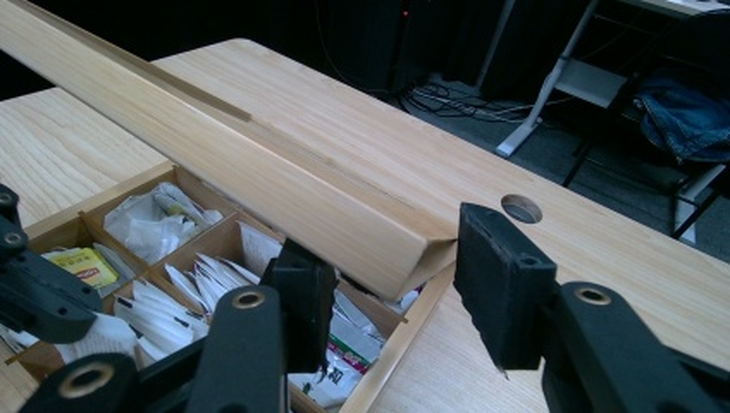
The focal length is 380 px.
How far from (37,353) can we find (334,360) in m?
0.14

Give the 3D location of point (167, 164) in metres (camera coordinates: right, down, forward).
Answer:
(-0.152, -0.033, 0.288)

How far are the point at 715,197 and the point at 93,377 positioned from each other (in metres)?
1.81

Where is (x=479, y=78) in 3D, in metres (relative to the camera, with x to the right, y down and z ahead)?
(0.690, -0.768, 2.236)

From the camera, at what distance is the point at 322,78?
595mm

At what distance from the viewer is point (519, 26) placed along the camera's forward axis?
77.15 inches

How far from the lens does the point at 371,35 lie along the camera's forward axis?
5.482ft

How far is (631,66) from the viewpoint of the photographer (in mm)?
1801

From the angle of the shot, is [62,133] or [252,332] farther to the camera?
[62,133]

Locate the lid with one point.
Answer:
(284, 172)

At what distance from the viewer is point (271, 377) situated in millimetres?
51

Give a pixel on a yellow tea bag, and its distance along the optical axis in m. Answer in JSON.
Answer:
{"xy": [78, 262], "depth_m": 0.228}

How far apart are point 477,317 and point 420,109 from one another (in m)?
1.98

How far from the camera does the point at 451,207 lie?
42.0 centimetres

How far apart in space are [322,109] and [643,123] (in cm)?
129.8

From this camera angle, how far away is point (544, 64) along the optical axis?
2.04m

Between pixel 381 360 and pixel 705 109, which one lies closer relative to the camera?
pixel 381 360

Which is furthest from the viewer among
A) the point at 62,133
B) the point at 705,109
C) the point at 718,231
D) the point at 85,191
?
the point at 718,231

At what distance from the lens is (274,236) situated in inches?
10.07
